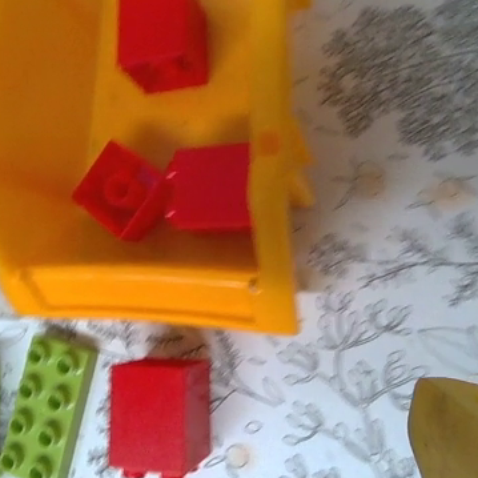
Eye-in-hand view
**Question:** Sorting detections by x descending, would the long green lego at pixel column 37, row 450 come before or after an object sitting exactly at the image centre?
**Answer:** After.

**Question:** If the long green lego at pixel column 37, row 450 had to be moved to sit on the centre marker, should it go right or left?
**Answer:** Right.

